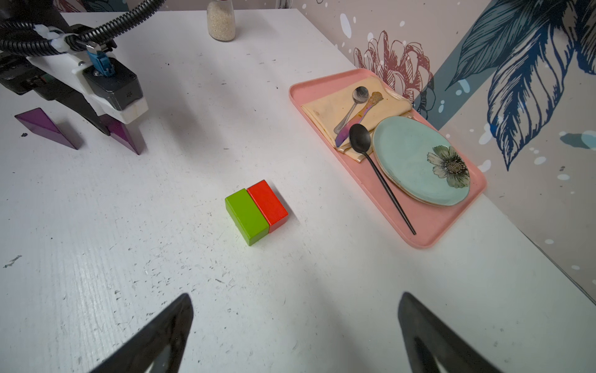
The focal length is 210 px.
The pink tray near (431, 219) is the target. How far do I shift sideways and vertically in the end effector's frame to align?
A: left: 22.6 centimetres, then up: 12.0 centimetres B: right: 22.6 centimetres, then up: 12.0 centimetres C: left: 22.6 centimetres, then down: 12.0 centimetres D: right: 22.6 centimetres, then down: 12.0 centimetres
D
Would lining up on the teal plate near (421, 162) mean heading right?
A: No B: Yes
B
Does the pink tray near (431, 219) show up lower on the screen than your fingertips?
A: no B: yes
A
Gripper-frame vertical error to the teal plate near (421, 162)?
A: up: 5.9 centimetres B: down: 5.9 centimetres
B
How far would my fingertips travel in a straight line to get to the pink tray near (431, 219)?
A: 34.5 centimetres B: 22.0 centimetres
A
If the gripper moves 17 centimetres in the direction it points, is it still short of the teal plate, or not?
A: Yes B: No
A
